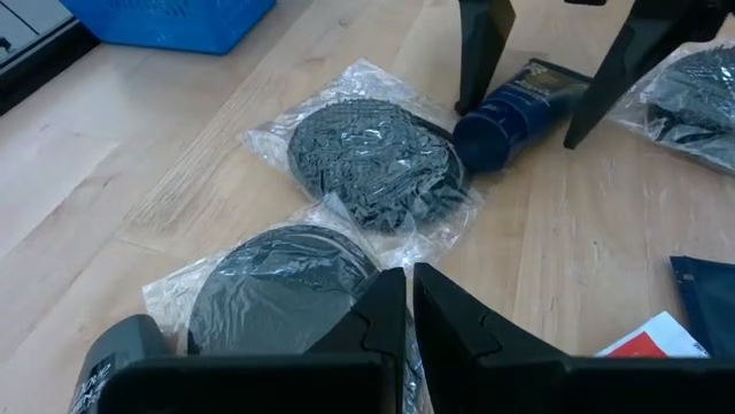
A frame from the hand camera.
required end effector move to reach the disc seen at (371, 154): Left: 1.0 cm, up: 1.8 cm, forward: 9.0 cm.
